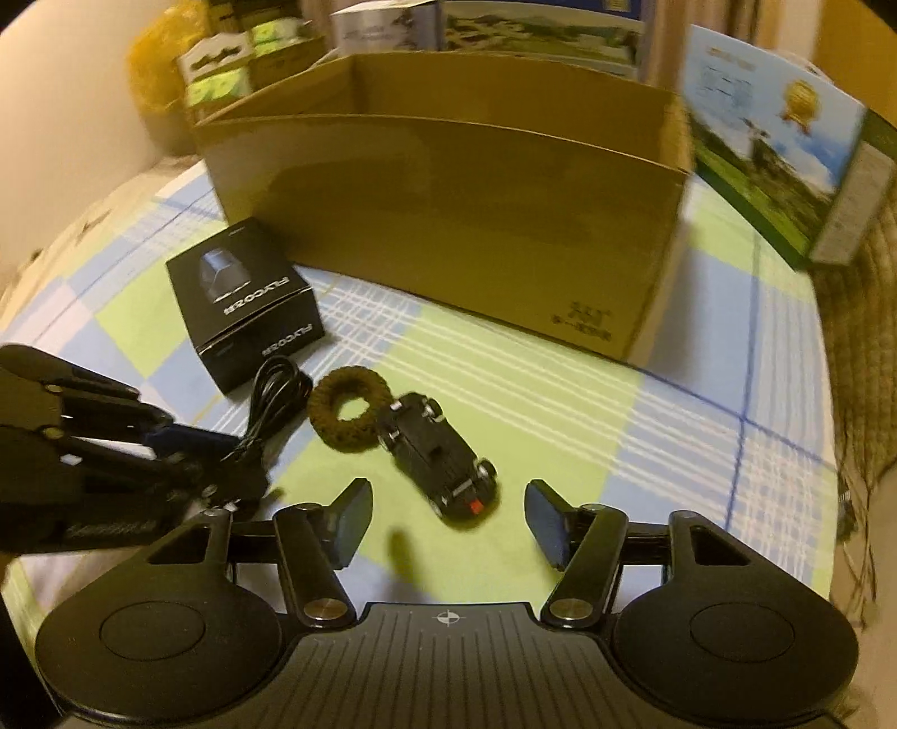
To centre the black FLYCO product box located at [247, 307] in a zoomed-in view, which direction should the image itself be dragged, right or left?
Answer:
Right
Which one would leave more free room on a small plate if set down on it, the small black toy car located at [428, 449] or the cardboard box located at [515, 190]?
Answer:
The small black toy car
